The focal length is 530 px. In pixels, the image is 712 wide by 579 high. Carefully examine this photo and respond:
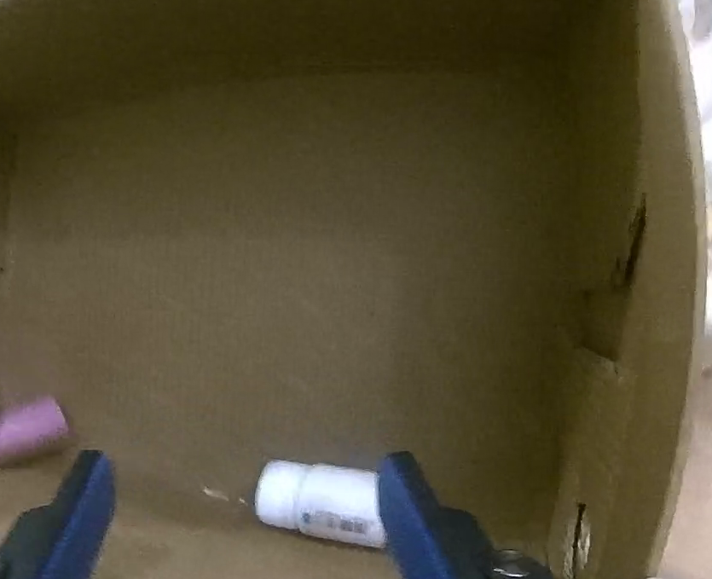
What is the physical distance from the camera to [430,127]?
0.184 metres

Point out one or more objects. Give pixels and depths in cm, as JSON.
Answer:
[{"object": "barcode label", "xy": [346, 523], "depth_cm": 16.1}, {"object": "large open cardboard box", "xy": [671, 163], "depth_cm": 8.2}, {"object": "pink cylinder", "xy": [22, 426], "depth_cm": 19.3}]

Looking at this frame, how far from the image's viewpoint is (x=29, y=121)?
0.219 m

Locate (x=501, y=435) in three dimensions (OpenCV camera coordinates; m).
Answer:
(0.052, 0.049, 0.172)

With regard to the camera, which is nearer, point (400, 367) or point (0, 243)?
point (400, 367)

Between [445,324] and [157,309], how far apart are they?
117mm

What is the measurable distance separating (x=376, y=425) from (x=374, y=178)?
0.292ft

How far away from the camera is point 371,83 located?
0.600ft

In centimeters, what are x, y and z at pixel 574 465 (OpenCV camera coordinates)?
(7.0, 5.2, 14.7)

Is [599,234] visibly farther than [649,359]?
Yes

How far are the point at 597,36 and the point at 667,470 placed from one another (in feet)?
0.354

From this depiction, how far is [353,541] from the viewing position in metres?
0.163

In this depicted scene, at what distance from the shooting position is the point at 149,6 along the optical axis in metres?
0.130

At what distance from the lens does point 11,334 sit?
0.745 feet

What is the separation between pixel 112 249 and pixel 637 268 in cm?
20.3

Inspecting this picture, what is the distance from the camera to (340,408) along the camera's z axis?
187mm

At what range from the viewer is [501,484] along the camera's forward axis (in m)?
0.170

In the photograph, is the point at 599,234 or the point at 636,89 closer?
the point at 636,89
